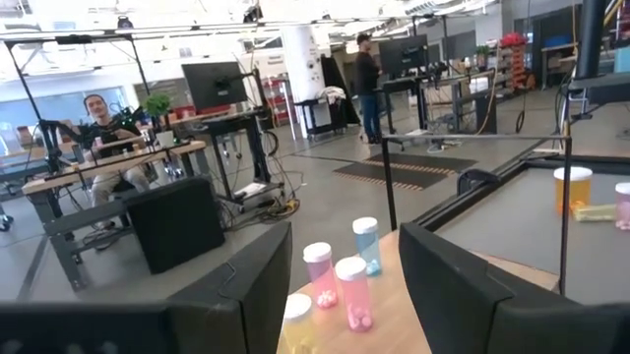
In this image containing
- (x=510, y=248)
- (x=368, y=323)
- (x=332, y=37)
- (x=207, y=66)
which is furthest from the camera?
(x=332, y=37)

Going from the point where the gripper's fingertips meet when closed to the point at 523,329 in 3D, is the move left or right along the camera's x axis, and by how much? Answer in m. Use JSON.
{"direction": "right", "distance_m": 0.023}

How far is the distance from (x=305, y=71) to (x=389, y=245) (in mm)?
3583

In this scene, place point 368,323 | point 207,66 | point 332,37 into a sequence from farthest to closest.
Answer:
point 332,37
point 207,66
point 368,323

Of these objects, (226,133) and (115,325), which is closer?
(115,325)

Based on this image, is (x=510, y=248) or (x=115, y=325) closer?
(x=115, y=325)

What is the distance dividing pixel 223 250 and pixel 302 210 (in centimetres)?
71.1

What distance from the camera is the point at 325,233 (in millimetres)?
2233

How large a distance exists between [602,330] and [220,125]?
106.76 inches

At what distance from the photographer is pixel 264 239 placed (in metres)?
0.090

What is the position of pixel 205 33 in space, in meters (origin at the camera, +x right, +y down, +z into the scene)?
(-1.445, -1.875, 4.062)

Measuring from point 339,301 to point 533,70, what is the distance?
15.593ft

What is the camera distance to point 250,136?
2906mm

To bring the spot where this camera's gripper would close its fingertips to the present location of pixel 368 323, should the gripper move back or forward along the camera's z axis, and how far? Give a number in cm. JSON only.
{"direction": "forward", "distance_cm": 17.7}

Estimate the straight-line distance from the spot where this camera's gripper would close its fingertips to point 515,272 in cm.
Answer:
26.7

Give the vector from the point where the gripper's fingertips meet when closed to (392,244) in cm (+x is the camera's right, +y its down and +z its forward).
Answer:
(8.4, 6.2, 29.3)

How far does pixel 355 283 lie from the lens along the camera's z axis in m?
0.277

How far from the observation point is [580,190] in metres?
0.462

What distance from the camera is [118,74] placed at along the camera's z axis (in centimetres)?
386.4

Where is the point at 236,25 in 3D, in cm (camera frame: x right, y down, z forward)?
(-106.2, -202.9, 414.9)

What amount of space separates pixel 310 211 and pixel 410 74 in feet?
6.002

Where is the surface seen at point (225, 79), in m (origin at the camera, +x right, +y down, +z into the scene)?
(-0.644, -0.706, 2.225)

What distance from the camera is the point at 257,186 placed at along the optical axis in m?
3.086

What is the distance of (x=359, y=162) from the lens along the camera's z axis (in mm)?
3506

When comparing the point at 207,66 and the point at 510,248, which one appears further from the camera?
the point at 207,66

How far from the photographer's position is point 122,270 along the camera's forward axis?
2.453 metres

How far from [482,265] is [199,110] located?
2311 millimetres
